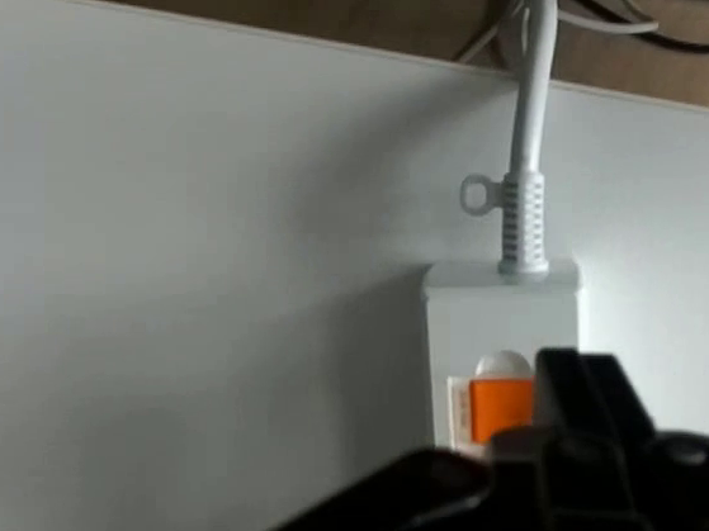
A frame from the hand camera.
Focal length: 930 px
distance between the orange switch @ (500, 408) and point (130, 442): 144 mm
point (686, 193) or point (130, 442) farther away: Point (130, 442)
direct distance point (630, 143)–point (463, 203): 57 mm
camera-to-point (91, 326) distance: 334 mm
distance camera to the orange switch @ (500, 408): 272 mm
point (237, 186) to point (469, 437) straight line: 113 mm
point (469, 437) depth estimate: 277 mm
